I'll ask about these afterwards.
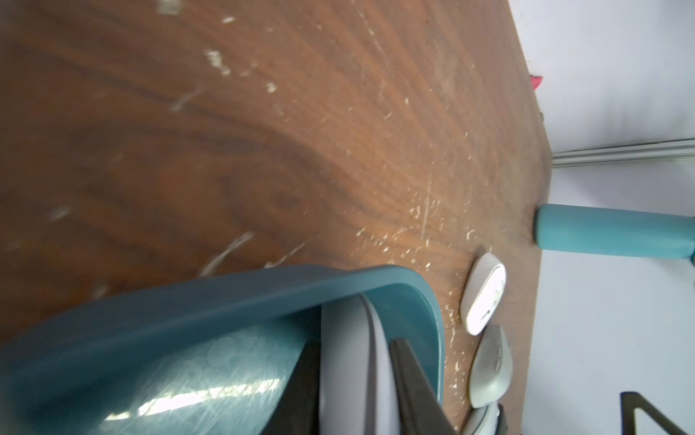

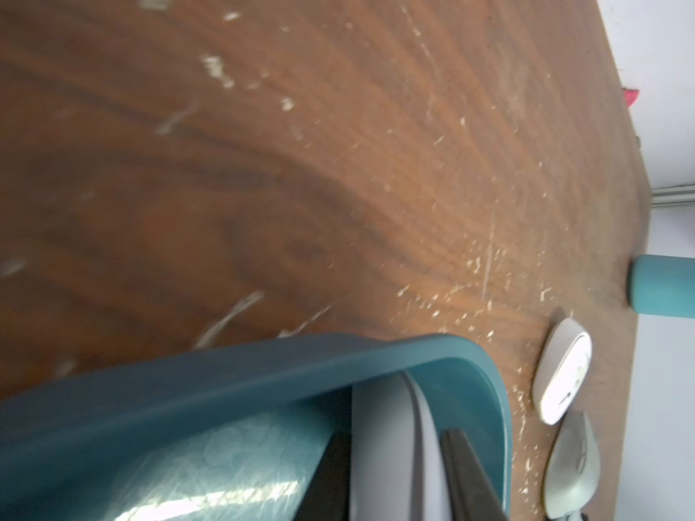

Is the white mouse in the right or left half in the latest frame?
right
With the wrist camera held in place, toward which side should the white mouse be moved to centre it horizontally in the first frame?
left
